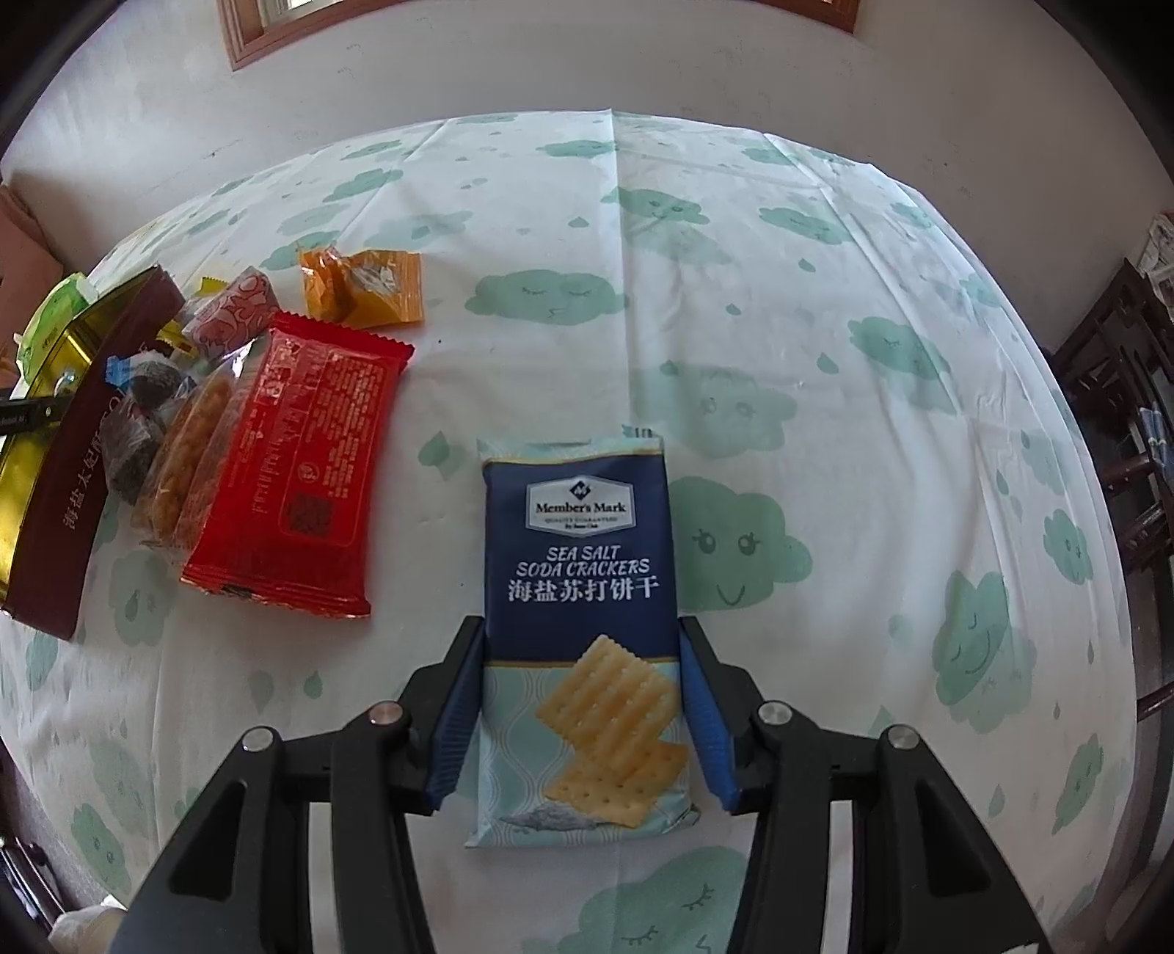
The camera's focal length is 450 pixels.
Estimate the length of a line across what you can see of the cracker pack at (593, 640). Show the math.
Physical span ≈ 4.9 cm
Edges: (487, 644), (678, 637)
Span in the image = √((678 − 487)² + (644 − 637)²) = 191 px
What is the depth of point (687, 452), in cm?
15.5
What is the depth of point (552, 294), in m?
0.191
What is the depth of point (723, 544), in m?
0.140
